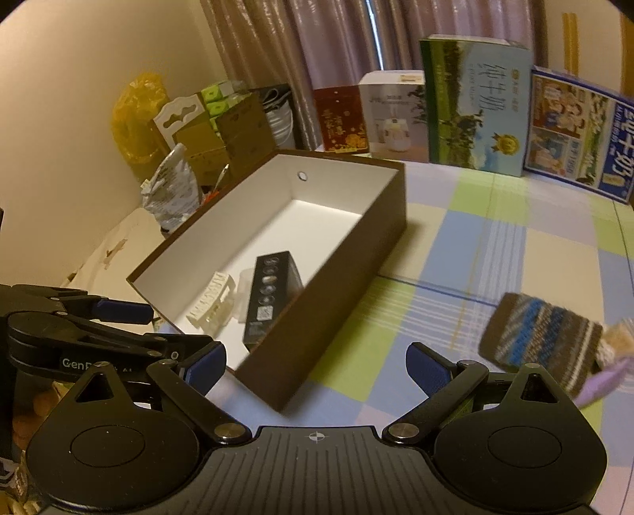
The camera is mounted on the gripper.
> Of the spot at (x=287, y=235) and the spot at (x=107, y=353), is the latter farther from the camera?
Nope
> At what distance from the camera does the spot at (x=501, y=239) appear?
About 0.398m from the camera.
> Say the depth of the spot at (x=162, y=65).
Its depth is about 1.203m.
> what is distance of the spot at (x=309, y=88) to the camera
It's 1.396m away.
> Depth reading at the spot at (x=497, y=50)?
Around 0.316m.
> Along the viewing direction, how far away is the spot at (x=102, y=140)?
Maybe 1.103m.
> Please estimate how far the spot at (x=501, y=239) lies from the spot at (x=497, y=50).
Approximately 0.329m.
